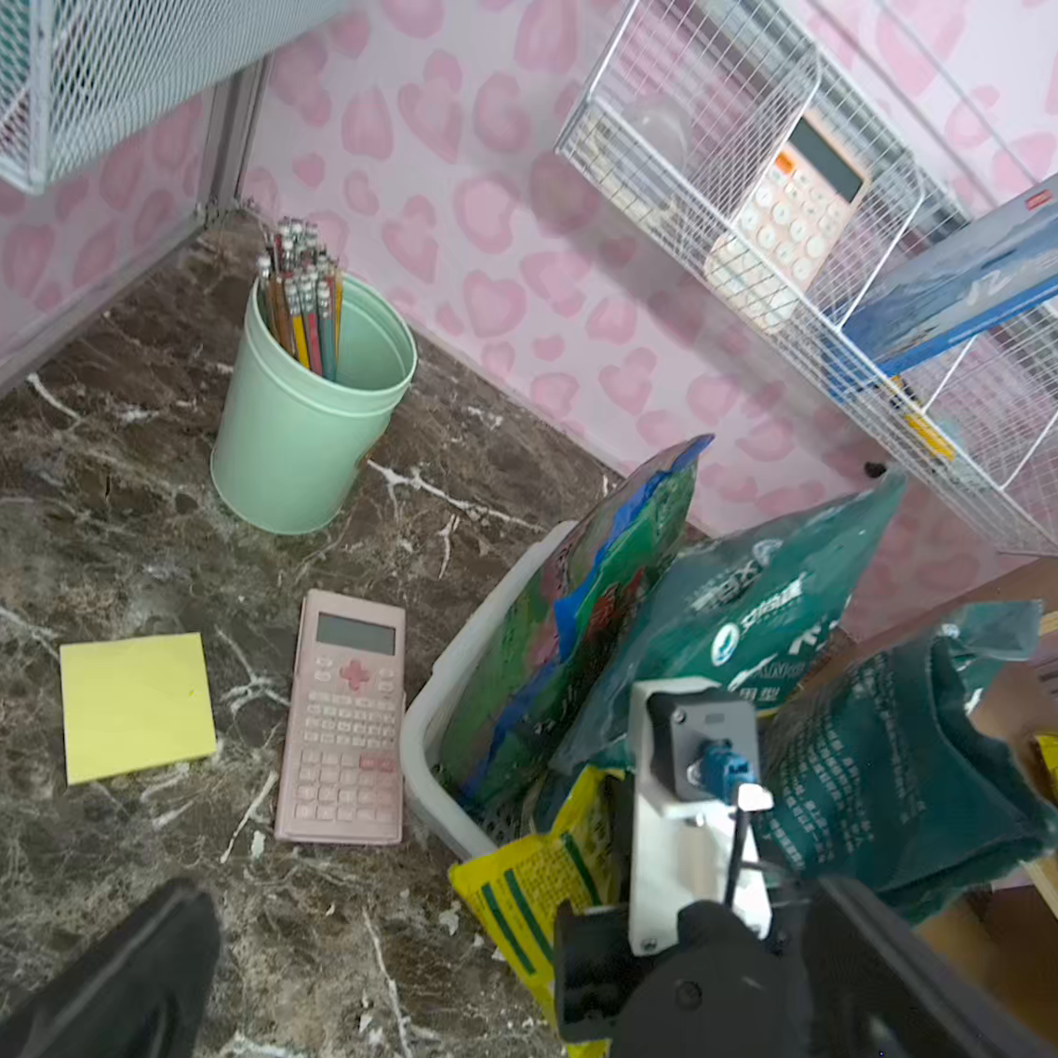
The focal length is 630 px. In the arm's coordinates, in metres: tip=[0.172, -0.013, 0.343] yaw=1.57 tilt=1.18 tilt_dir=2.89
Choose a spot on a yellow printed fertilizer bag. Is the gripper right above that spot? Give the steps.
Yellow printed fertilizer bag: at (558, 866)
Going straight down, the gripper lands at: (181, 1015)
Gap right in the picture ≈ 0.124 m
Gap up in the picture ≈ 0.048 m
Picture right, in the arm's axes = (cos(yaw), sin(yaw)) = (cos(1.57), sin(1.57)) = (0.001, 1.000)
Picture up, in the arm's axes = (-sin(yaw), cos(yaw)) = (-1.000, 0.001)
Move = gap right × picture right + gap up × picture up = 0.124 × (0.001, 1.000) + 0.048 × (-1.000, 0.001) = (-0.048, 0.124) m
New position = tip + move = (0.172, -0.013) + (-0.048, 0.124) = (0.124, 0.111) m
Distance to move = √((-0.048)² + 0.124²) = 0.133 m
Lined up (within 0.02 m)? 0.133 ≥ 0.02, so no
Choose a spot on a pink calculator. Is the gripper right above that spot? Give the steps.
Pink calculator: at (341, 754)
Going straight down, the gripper lands at: (181, 1015)
Gap right in the picture ≈ 0.057 m
Gap up in the picture ≈ 0.134 m
Picture right, in the arm's axes = (cos(yaw), sin(yaw)) = (cos(1.57), sin(1.57)) = (0.001, 1.000)
Picture up, in the arm's axes = (-sin(yaw), cos(yaw)) = (-1.000, 0.001)
Move = gap right × picture right + gap up × picture up = 0.057 × (0.001, 1.000) + 0.134 × (-1.000, 0.001) = (-0.134, 0.057) m
New position = tip + move = (0.172, -0.013) + (-0.134, 0.057) = (0.038, 0.044) m
Distance to move = √((-0.134)² + 0.057²) = 0.146 m
Lined up (within 0.02 m)? 0.146 ≥ 0.02, so no
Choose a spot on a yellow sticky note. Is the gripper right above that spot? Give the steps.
Yellow sticky note: at (136, 684)
Going straight down, the gripper lands at: (181, 1015)
Gap right in the picture ≈ -0.071 m
Gap up in the picture ≈ 0.154 m
Picture right, in the arm's axes = (cos(yaw), sin(yaw)) = (cos(1.57), sin(1.57)) = (0.001, 1.000)
Picture up, in the arm's axes = (-sin(yaw), cos(yaw)) = (-1.000, 0.001)
Move = gap right × picture right + gap up × picture up = -0.071 × (0.001, 1.000) + 0.154 × (-1.000, 0.001) = (-0.154, -0.071) m
New position = tip + move = (0.172, -0.013) + (-0.154, -0.071) = (0.018, -0.084) m
Distance to move = √((-0.154)² + (-0.071)²) = 0.170 m
Lined up (within 0.02 m)? 0.170 ≥ 0.02, so no
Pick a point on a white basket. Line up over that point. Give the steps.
White basket: at (31, 83)
Going straight down, the gripper lands at: (181, 1015)
Gap right in the picture ≈ -0.155 m
Gap up in the picture ≈ 0.240 m
Picture right, in the arm's axes = (cos(yaw), sin(yaw)) = (cos(1.57), sin(1.57)) = (0.001, 1.000)
Picture up, in the arm's axes = (-sin(yaw), cos(yaw)) = (-1.000, 0.001)
Move = gap right × picture right + gap up × picture up = -0.155 × (0.001, 1.000) + 0.240 × (-1.000, 0.001) = (-0.240, -0.155) m
New position = tip + move = (0.172, -0.013) + (-0.240, -0.155) = (-0.068, -0.168) m
Distance to move = √((-0.240)² + (-0.155)²) = 0.286 m
Lined up already (within 0.02 m)? 0.286 ≥ 0.02, so no
